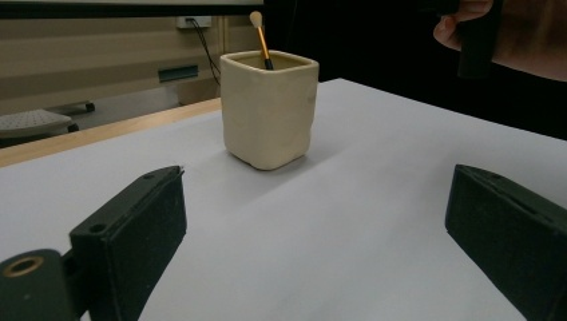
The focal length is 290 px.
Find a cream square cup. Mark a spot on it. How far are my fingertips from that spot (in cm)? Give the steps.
Where the fingertips would meet: pixel (308, 179), depth ≈ 11.4 cm
Cream square cup: pixel (268, 96), depth ≈ 26.3 cm
Ahead = object depth − fingertip depth = 26.3 − 11.4 = 14.9 cm
Right of the fingertips ≈ -2.4 cm
Down from the fingertips ≈ -6.5 cm
Total distance = √(ahead² + right² + down²) = √(14.9² + (-2.4)² + (-6.5)²) = 16.4 cm
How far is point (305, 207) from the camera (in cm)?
26.6
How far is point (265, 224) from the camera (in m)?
0.245
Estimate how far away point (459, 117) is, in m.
0.488
